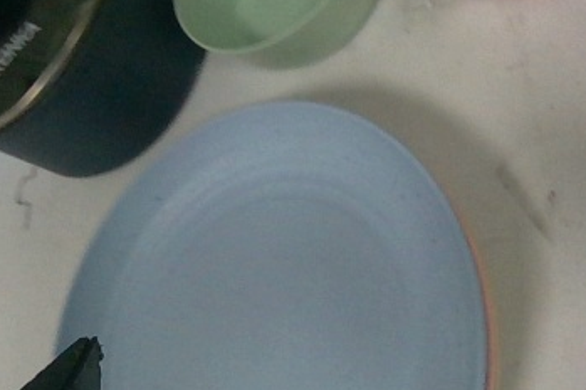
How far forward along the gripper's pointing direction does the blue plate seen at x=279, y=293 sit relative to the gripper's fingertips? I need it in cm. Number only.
18.0
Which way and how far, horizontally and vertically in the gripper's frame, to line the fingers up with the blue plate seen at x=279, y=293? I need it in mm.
left 14 / down 135
